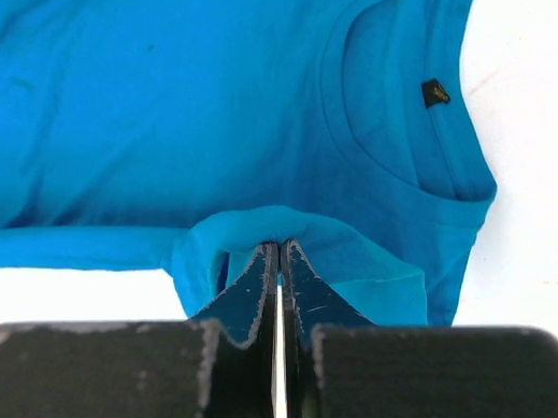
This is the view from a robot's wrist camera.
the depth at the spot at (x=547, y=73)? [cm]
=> I'd estimate 25.4 cm.
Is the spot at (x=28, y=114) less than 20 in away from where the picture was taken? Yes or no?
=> yes
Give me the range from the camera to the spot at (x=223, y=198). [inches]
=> Looks like 13.3 in.
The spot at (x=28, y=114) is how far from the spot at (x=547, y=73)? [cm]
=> About 43.6 cm.
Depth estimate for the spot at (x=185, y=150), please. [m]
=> Roughly 0.347 m from the viewpoint.
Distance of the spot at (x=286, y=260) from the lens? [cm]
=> 11.6 cm.
